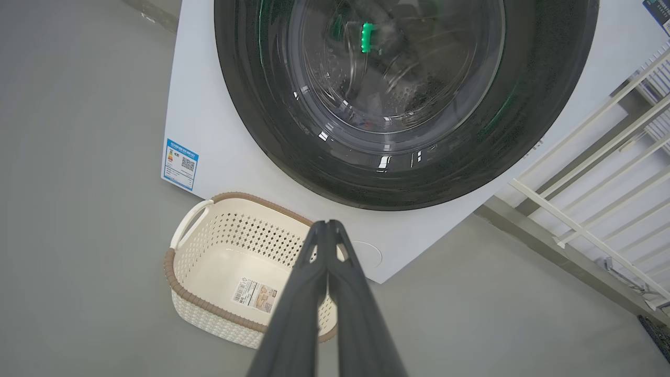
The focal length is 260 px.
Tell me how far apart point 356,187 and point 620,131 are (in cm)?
138.1

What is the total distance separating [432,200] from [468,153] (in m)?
0.092

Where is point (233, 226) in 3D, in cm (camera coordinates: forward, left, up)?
(49.3, 19.3, -8.3)

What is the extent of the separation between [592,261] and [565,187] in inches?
23.25

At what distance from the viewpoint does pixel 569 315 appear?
1.021 metres

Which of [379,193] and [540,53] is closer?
[540,53]

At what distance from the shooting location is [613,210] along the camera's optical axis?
1252 mm

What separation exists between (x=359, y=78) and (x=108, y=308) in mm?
500

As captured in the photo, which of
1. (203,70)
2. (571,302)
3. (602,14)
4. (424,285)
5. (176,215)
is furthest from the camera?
(571,302)

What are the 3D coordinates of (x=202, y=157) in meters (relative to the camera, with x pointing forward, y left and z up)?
(0.470, 0.242, 0.047)

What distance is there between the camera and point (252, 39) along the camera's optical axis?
32.8 cm

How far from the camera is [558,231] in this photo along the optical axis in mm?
1424

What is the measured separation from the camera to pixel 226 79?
35.7 cm

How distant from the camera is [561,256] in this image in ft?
4.268

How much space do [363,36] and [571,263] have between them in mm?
1651

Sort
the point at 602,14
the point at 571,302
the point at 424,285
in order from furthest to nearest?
the point at 571,302 > the point at 424,285 > the point at 602,14

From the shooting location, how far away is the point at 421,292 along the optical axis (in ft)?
2.265

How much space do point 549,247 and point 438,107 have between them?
1.388 meters

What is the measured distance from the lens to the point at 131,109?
2.039ft

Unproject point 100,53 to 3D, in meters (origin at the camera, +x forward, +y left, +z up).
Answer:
(0.690, 0.658, 0.368)

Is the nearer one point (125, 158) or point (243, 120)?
point (243, 120)

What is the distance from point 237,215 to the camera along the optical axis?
0.480 m

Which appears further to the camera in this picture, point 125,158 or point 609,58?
point 125,158
